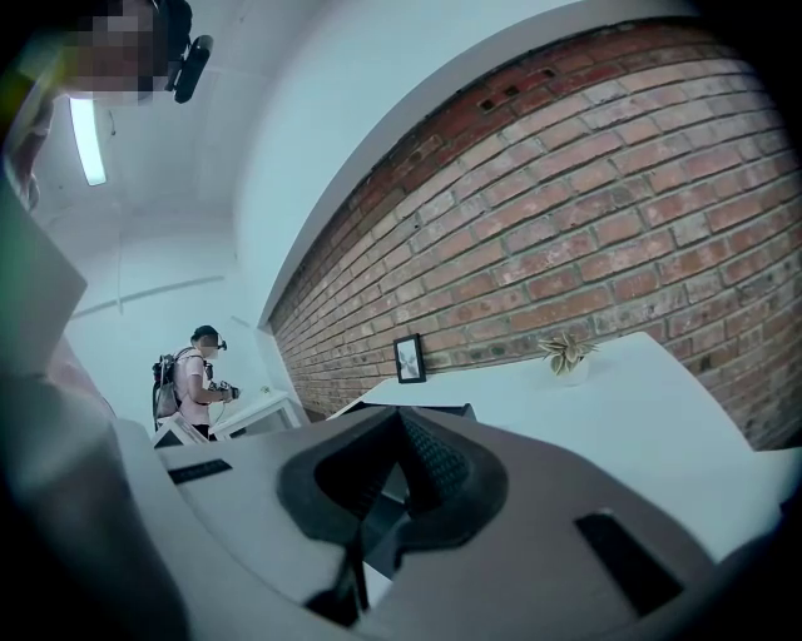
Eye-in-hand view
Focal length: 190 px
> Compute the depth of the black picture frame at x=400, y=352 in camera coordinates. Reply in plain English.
63.3 cm, roughly.
